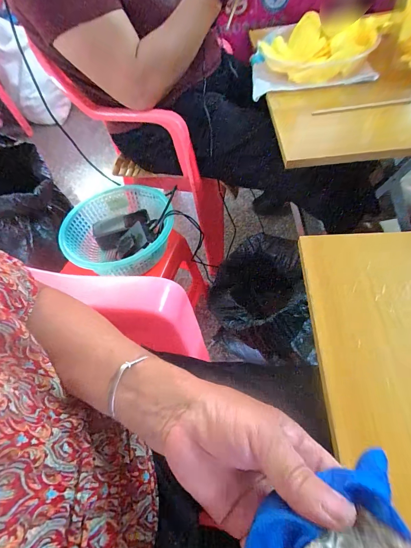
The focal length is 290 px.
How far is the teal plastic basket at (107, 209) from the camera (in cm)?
66.7
